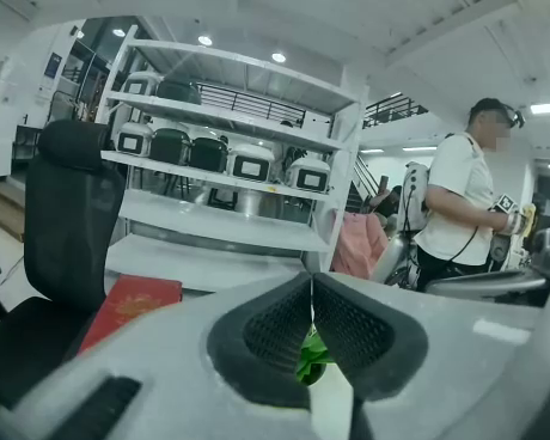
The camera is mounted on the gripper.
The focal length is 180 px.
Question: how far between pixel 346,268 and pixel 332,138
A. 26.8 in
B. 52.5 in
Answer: B.

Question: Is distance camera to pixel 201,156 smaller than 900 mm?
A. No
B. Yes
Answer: A.

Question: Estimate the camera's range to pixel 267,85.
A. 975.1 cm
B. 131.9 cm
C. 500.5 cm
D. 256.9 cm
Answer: B.

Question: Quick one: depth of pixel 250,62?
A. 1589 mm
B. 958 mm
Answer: B.

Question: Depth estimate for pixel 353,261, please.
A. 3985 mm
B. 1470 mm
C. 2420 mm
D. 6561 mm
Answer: B.

